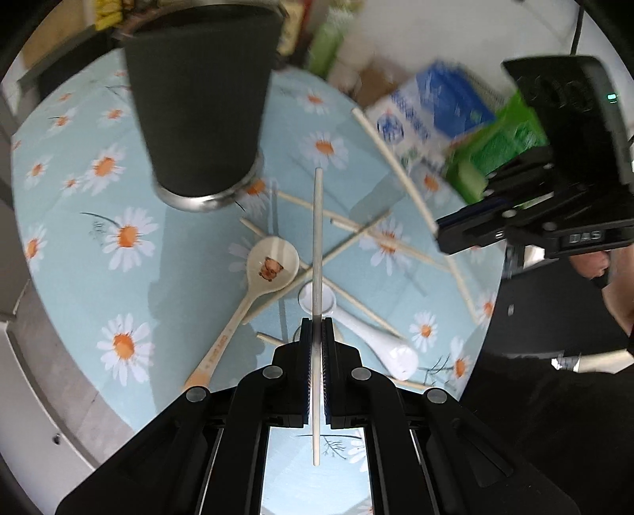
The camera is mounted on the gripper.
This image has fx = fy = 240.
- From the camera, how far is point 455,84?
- ~8.6 in.
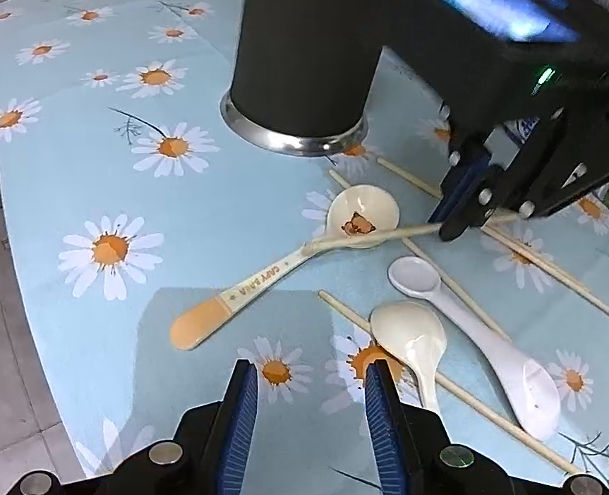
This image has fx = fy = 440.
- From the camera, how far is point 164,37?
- ~16.2 in.
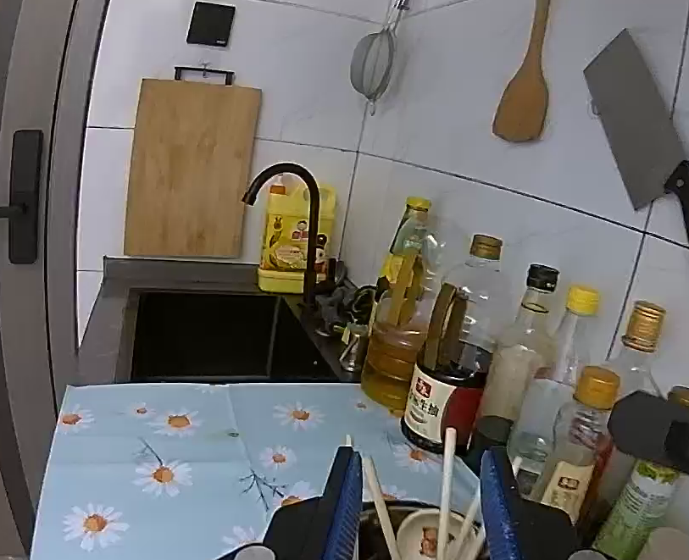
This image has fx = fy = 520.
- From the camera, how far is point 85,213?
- ~39.7 in.
